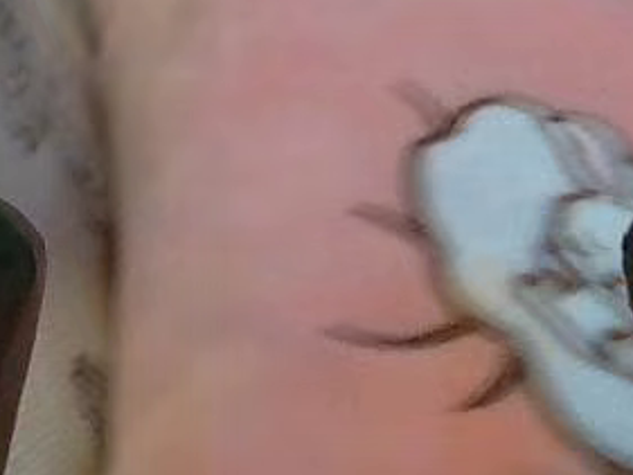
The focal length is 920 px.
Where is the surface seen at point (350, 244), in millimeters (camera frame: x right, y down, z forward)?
(6, 1, 178)

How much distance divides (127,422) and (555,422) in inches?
3.02

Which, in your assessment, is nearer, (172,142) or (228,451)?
(228,451)

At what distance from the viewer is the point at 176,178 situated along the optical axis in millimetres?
210

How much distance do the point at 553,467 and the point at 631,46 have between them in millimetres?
119

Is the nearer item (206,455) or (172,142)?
(206,455)

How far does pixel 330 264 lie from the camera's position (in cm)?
17.5

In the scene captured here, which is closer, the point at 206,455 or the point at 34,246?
the point at 34,246

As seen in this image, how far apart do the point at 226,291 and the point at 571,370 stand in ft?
0.209

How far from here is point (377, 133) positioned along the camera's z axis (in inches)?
7.76

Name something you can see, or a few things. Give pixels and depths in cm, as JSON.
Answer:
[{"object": "pillow", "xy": [296, 365], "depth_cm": 16.3}]

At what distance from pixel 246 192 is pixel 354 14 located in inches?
2.47

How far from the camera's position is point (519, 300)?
6.68 inches

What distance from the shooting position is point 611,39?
226 millimetres

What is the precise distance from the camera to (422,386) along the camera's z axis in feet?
0.523

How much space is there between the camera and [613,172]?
0.193 meters

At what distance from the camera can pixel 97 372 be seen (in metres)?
0.190

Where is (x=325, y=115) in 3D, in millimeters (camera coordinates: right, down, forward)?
(2, -27, 203)
